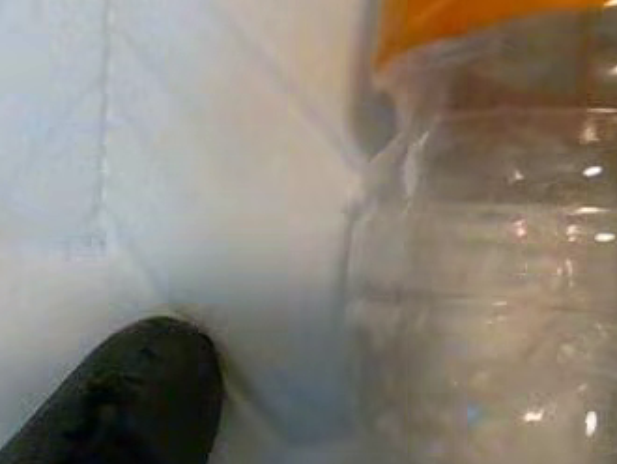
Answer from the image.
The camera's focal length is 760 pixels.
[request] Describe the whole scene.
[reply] A transparent, ridged plastic container with an orange part at its top fills the right side of the view, with small bright reflections on it. A dark, rounded gripper finger reaches in from the lower left. Behind them is a whitish surface with faint lines, and the image is quite blurry.
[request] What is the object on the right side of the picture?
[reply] It is a clear plastic container that looks like a bottle, with an orange part at the top.
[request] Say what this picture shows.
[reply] A blurry close-up shows a clear plastic bottle-like container with an orange part, next to a dark rounded fingertip, against a pale surface.
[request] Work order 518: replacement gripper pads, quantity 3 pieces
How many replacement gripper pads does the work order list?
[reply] 3 pieces
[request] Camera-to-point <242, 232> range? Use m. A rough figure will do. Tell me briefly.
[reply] Depth: 0.10 metres.
